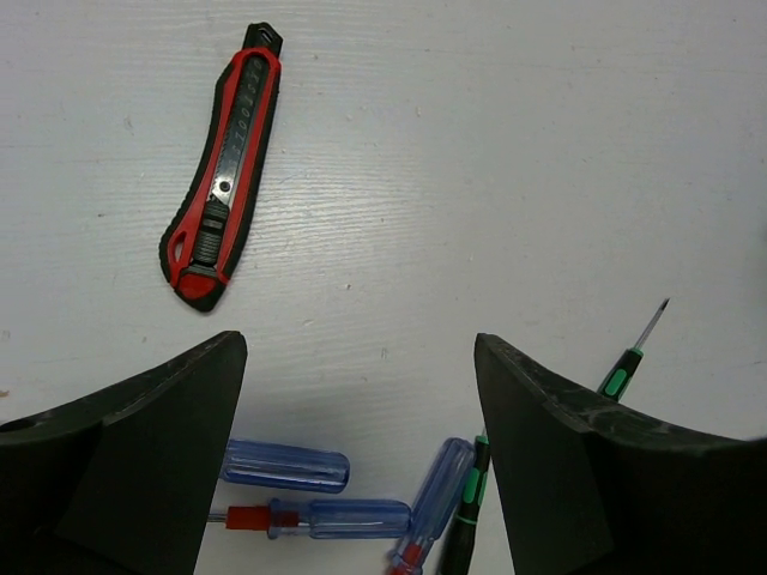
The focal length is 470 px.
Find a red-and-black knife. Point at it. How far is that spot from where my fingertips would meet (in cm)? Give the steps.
Where the fingertips would meet: pixel (357, 345), depth: about 14.9 cm
Red-and-black knife: pixel (204, 240), depth: about 24.2 cm
Ahead = object depth - fingertip depth = 24.2 - 14.9 = 9.3 cm
Right of the fingertips: about -8.2 cm
Down from the fingertips: about -4.3 cm
Total distance = sqrt(ahead^2 + right^2 + down^2) = sqrt(9.3^2 + (-8.2)^2 + (-4.3)^2) = 13.1 cm
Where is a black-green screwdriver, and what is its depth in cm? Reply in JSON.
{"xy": [616, 382], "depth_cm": 31.4}
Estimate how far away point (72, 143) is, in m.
0.24
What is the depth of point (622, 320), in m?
0.33
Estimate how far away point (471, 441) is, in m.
0.29
